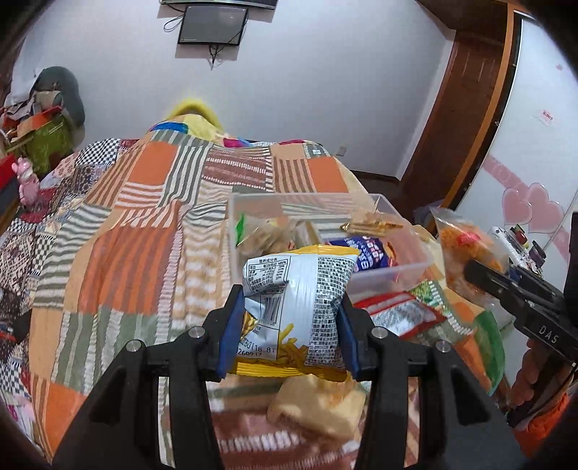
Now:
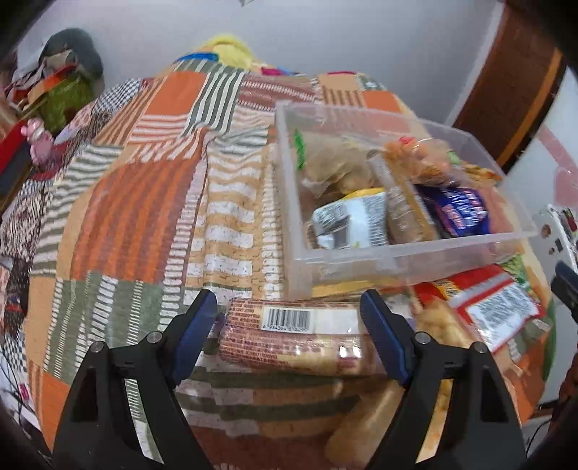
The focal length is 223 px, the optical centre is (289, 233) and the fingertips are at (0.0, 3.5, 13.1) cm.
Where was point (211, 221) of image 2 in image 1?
[188, 275]
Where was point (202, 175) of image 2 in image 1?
[179, 242]
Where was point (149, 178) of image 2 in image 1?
[138, 241]
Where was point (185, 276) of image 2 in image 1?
[172, 310]
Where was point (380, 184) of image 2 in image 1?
[301, 244]
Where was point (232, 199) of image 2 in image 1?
[201, 261]
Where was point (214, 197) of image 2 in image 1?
[189, 259]
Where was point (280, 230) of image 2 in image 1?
[231, 281]
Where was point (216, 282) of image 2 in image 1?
[193, 313]
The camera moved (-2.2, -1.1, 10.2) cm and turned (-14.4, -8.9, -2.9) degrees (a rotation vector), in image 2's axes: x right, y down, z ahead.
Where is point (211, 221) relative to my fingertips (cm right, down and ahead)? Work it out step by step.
Same point in image 1: (188, 275)
Lens distortion: too large to triangulate
Depth ≈ 17.1 cm
Right of the camera ≈ -6.3 cm
Down from the camera ≈ -1.0 cm
Offset = (right, down, depth) − fingertips = (-6.3, -1.0, 17.1) − (0.0, 3.5, 13.1) = (-6.3, -4.5, 4.0) cm
Between the fingers? no
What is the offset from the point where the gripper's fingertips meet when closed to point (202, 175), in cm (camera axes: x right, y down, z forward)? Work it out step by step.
Same point in image 1: (179, 242)
Lens distortion: too large to triangulate
Depth ≈ 22.7 cm
Right of the camera ≈ -9.6 cm
Down from the camera ≈ -6.4 cm
Offset = (right, down, depth) − fingertips = (-9.6, -6.4, 22.7) − (0.0, 3.5, 13.1) = (-9.6, -9.9, 9.6) cm
Between the fingers? no
